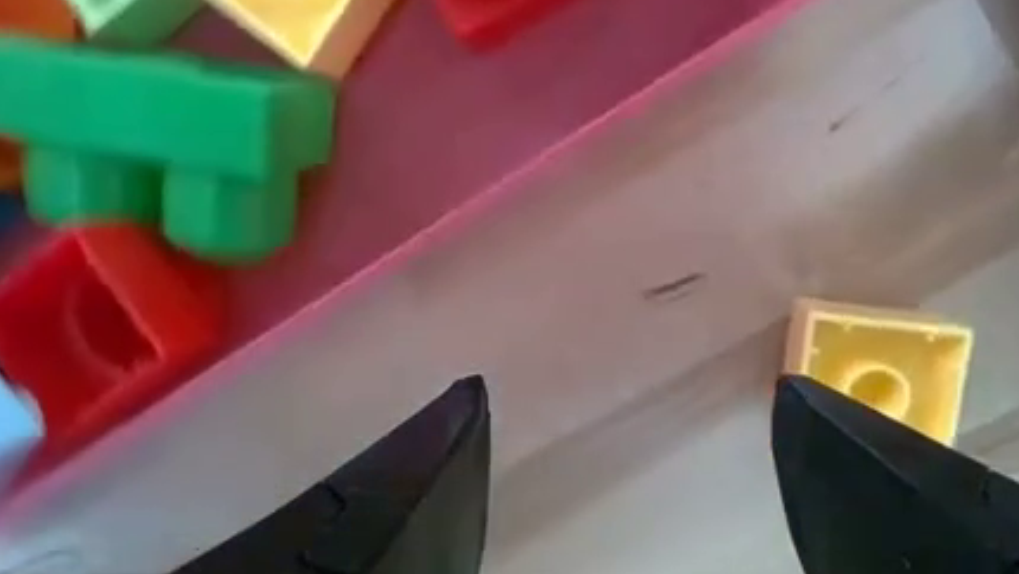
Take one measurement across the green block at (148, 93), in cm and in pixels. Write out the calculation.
True size ≈ 2.1 cm
Endpoints: (138, 163), (154, 55)
Size in the image = √((154 - 138)² + (163 - 55)²) = 109 px
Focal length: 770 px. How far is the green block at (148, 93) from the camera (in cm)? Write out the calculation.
Depth = focal length × true size / size in the image = 770 × 2.1 / 109 = 14.8 cm
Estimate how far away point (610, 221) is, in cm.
17.5
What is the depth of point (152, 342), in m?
0.165
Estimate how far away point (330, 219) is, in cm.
18.2
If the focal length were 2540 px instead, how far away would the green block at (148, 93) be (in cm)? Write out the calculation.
Depth = focal length × true size / size in the image = 2540 × 2.1 / 109 = 48.9 cm
